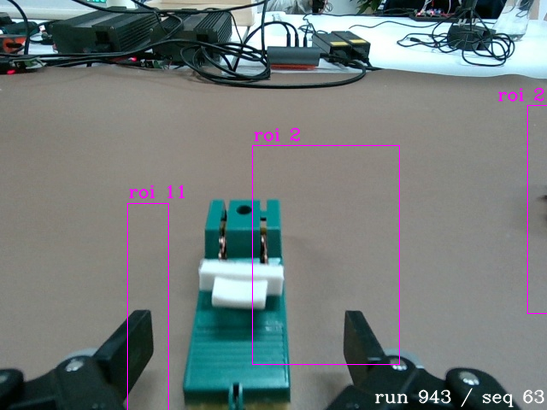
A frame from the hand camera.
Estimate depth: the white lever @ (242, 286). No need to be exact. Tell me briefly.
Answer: 145 mm or so.
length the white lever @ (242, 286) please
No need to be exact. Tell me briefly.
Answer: Best guess, 37 mm.
